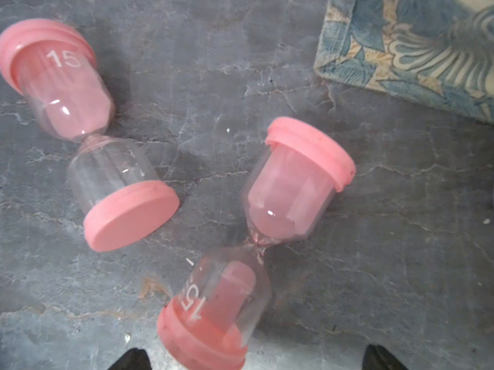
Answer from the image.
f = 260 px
Which way and how far, on each of its three axes, should the hand travel to reach the pink hourglass at (207, 321)? [inches]
=> Left by 0.8 inches, then up by 0.1 inches, then forward by 0.6 inches
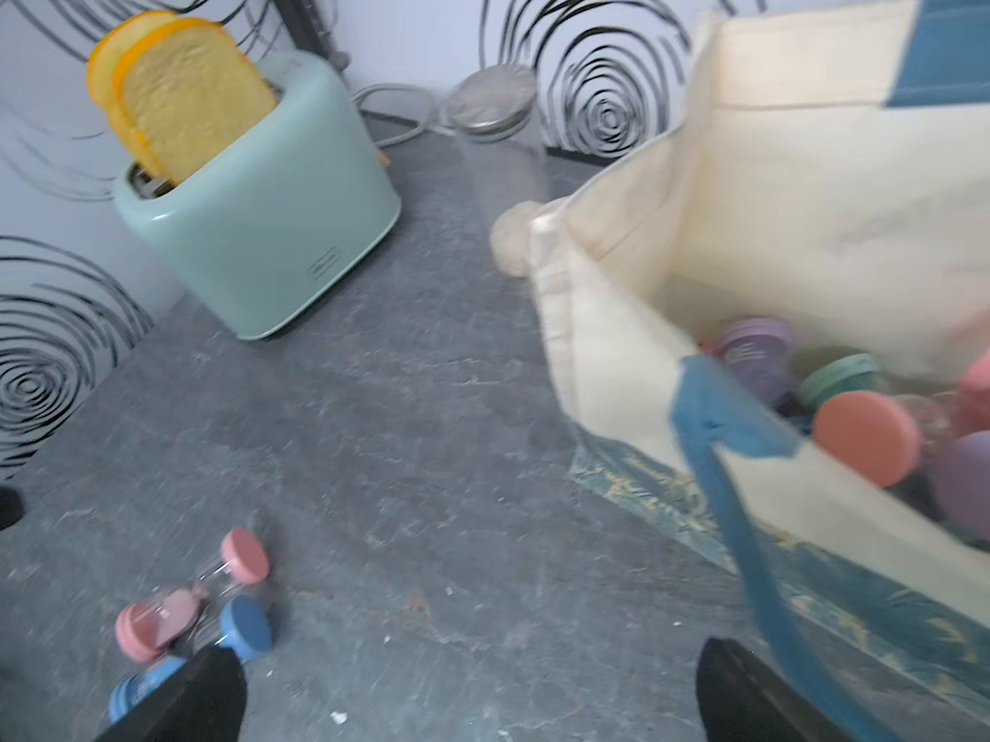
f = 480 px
Which way and how far, on each of its three axes, should the hand travel to reach the canvas bag at (862, 213)? [inches]
=> Right by 7.0 inches, then up by 2.3 inches, then forward by 6.7 inches
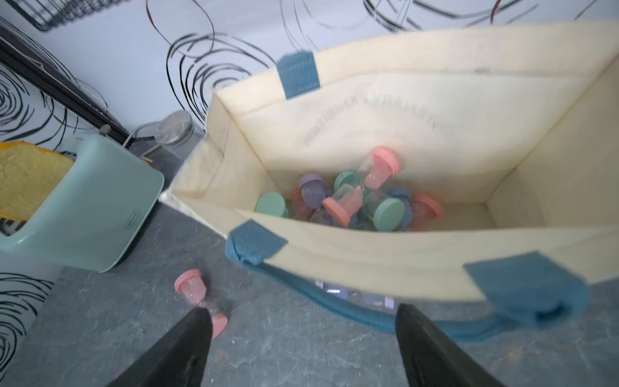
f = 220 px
Which way and how far, on each of its three axes, should the hand travel to reach the canvas bag at (491, 106)? [inches]
=> Right by 6.3 inches, then up by 2.6 inches, then forward by 5.4 inches
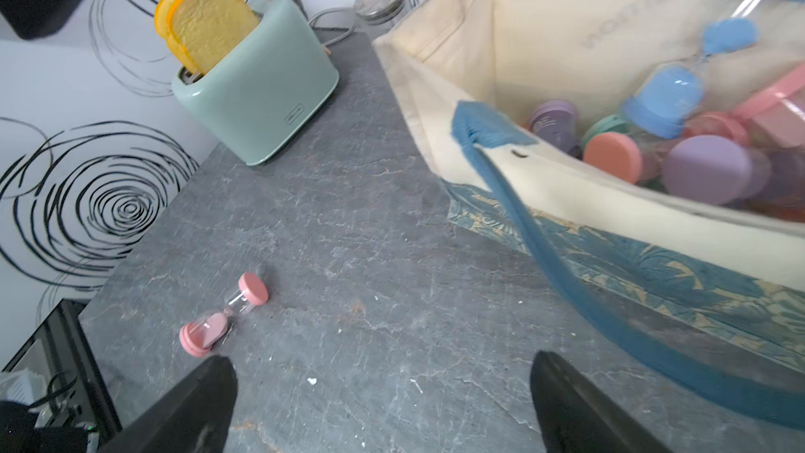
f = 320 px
Which way and how far, on each of its three axes, should the hand travel to reach the canvas bag at (557, 17)? [inches]
=> Right by 5.2 inches, then up by 3.5 inches, then forward by 8.4 inches
